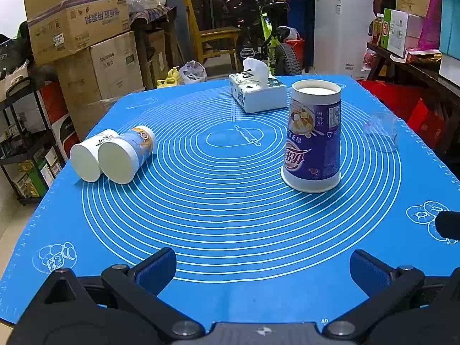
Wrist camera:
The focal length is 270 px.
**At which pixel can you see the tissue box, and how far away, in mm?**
(258, 92), 482 mm

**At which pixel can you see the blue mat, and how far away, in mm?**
(229, 204), 313 mm

